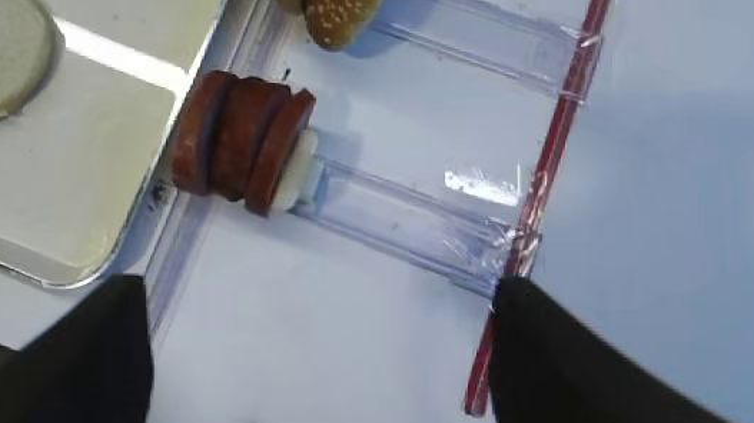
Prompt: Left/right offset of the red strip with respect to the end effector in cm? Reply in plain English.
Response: The sideways correction needed to align the end effector with the red strip is 14.8 cm right.

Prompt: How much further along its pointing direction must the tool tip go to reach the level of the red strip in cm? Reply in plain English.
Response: The remaining forward travel before the fingers are even with the red strip is 27.7 cm.

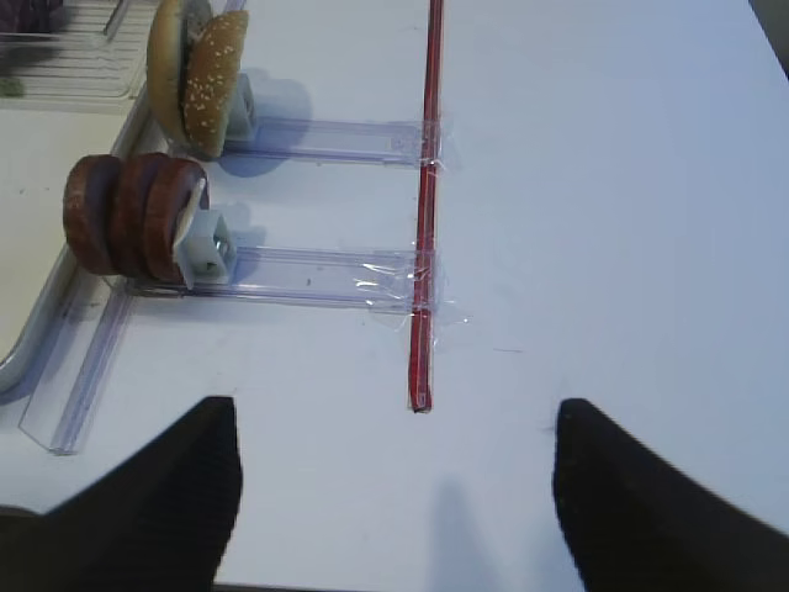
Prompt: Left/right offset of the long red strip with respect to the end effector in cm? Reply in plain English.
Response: The sideways correction needed to align the end effector with the long red strip is 1.3 cm right.

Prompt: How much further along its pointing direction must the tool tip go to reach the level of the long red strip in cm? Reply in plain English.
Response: The remaining forward travel before the fingers are even with the long red strip is 17.5 cm.

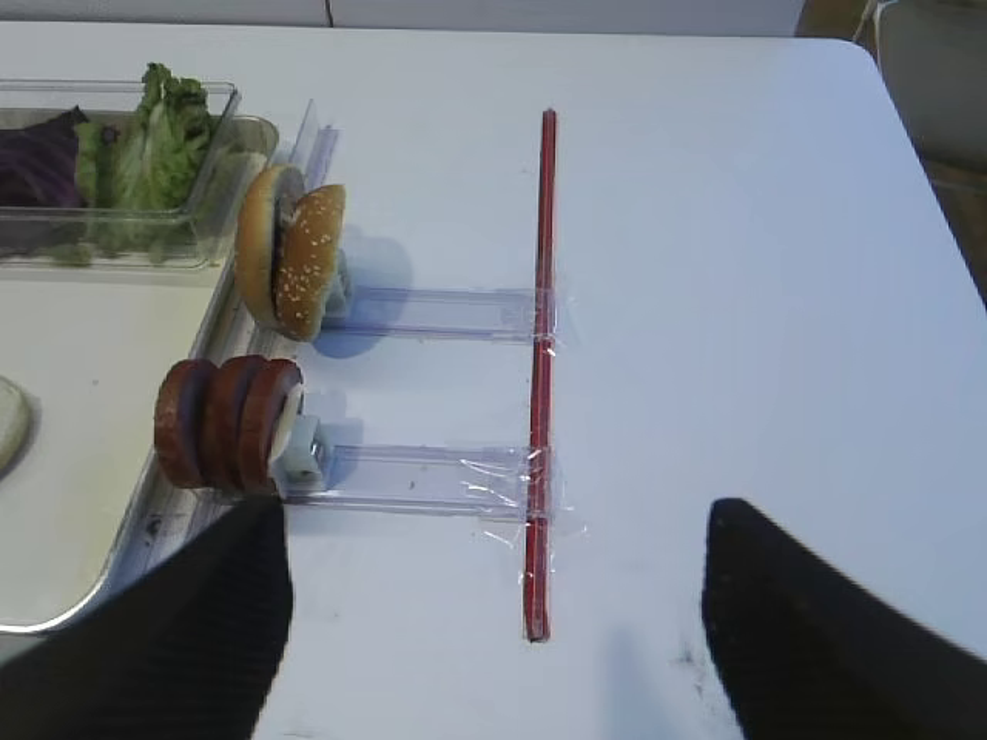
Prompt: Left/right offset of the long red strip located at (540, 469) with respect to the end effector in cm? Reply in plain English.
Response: The sideways correction needed to align the end effector with the long red strip is 2.4 cm right.

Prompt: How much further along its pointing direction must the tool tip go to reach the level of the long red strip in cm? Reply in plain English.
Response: The remaining forward travel before the fingers are even with the long red strip is 24.6 cm.

